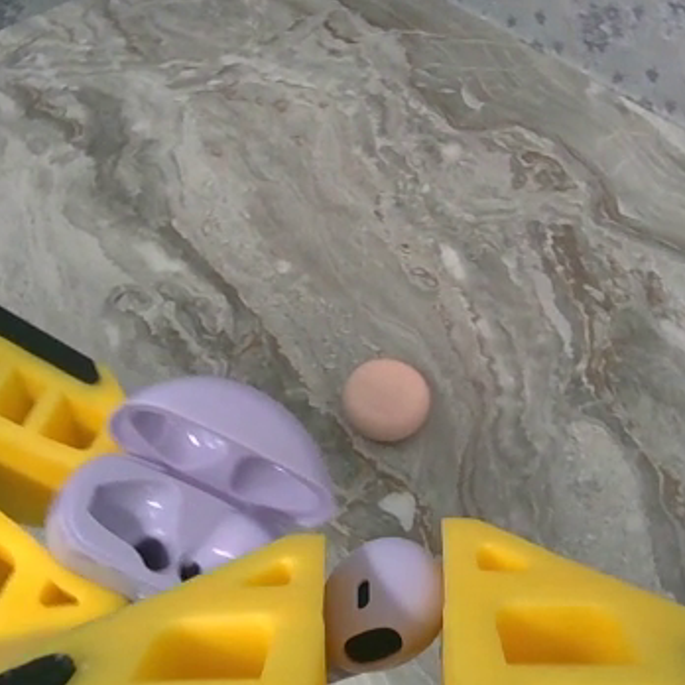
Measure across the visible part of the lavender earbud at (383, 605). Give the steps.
Real size ≈ 1.3 cm
Edges: (379, 540), (387, 668)
Size in pixels = √((387 − 379)² + (668 − 540)²) = 128 px
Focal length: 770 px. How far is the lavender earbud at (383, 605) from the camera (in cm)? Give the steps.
Depth = focal length × real size / size in pixels = 770 × 1.3 / 128 = 7.8 cm
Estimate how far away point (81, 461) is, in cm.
15.7
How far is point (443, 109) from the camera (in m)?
0.629
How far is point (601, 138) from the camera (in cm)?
62.1
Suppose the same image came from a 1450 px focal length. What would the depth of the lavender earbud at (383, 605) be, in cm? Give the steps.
Depth = focal length × real size / size in pixels = 1450 × 1.3 / 128 = 14.7 cm
